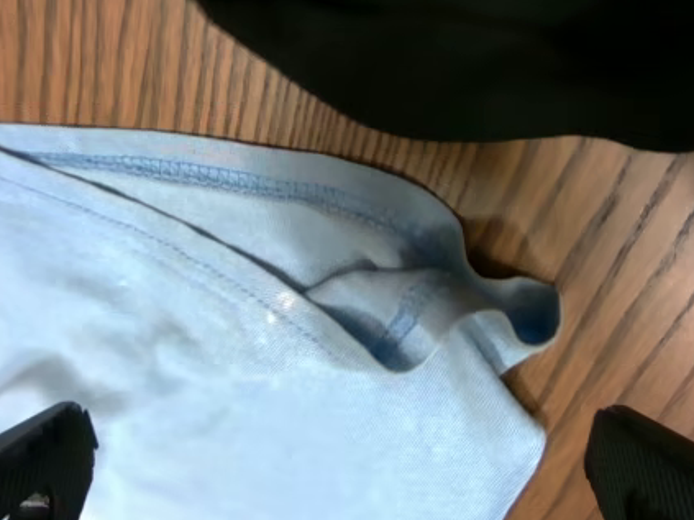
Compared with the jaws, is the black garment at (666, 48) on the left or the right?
right

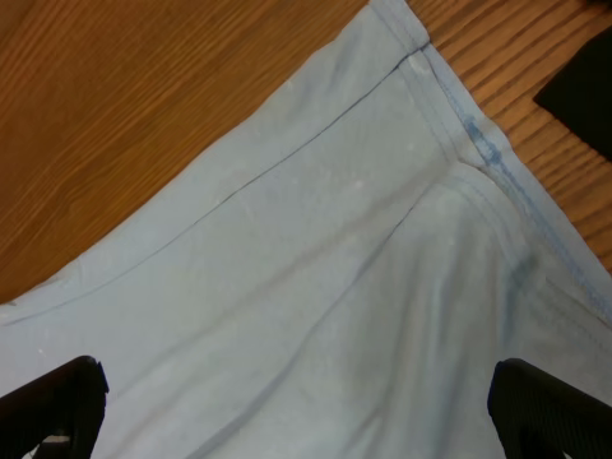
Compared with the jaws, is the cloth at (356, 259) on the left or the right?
right

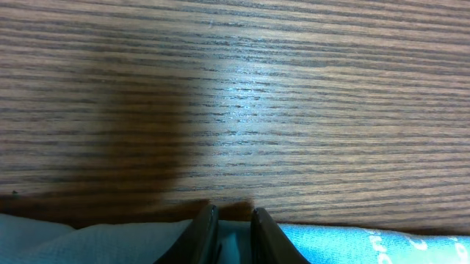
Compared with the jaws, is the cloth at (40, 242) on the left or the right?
left

